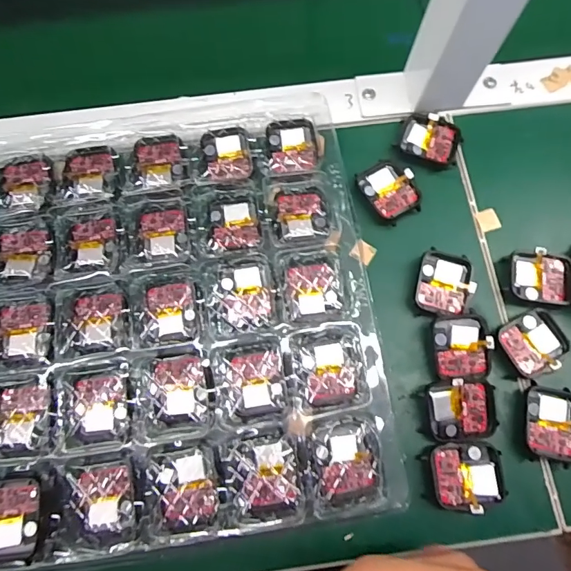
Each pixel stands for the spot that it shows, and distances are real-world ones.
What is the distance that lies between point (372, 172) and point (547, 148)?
0.146 meters

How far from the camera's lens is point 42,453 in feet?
0.814

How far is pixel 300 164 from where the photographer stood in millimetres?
307

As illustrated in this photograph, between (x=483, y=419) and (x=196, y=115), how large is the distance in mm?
288

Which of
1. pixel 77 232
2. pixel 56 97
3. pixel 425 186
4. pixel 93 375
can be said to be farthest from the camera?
pixel 56 97

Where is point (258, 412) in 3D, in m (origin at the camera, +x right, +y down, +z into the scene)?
(-0.017, 0.080, 0.265)

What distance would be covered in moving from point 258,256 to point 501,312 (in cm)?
17.2

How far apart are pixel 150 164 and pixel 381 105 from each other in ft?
0.604

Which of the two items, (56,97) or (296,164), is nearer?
(296,164)

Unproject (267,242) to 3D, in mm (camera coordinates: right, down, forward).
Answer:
(-13, -29, 289)

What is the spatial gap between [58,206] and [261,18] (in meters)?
0.635

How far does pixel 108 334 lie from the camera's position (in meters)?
0.270

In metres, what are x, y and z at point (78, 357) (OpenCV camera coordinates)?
(-0.132, 0.046, 0.265)

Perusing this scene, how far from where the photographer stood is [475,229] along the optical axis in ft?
1.032

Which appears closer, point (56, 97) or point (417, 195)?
point (417, 195)

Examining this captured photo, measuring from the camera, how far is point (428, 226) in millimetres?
315

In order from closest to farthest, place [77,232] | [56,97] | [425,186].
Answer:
[77,232] → [425,186] → [56,97]

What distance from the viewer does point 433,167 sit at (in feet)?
1.062

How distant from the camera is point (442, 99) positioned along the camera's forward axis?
1.073ft

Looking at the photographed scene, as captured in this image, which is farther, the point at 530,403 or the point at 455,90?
the point at 455,90

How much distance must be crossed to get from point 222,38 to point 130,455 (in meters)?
0.714

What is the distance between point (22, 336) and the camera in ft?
0.881

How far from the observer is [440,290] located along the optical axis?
293 millimetres
